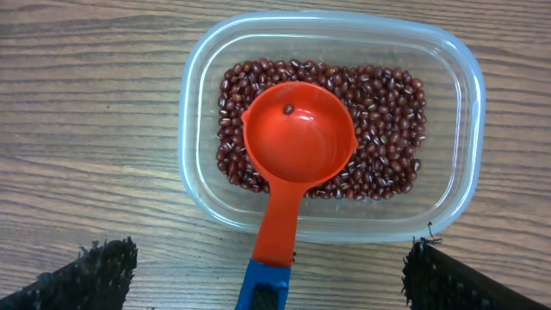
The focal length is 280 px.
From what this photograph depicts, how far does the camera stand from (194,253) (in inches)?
8.77

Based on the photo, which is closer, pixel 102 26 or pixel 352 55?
pixel 352 55

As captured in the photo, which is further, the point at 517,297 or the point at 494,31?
the point at 494,31

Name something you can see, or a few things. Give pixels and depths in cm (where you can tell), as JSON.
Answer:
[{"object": "red scoop", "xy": [300, 147], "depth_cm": 17.2}, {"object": "clear tub", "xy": [459, 112]}]

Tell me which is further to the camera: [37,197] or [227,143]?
[37,197]

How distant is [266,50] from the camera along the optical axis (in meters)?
0.165

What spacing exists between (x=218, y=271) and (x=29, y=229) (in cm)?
15.5

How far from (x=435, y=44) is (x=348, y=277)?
0.177 meters

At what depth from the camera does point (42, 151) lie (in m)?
0.219

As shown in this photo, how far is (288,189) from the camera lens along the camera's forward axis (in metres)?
0.149

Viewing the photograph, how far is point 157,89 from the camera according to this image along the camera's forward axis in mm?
217

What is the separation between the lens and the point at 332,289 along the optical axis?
224 millimetres

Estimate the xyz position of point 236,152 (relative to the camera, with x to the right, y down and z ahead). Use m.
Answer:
(-0.025, -0.001, 0.186)

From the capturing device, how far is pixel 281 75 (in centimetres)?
18.0

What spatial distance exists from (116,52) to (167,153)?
8.7 cm

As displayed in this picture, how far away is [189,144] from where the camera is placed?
146 millimetres

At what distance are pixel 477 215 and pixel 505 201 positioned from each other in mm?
25

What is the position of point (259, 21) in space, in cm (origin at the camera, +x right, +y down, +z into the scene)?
(-0.7, -6.7, 14.1)
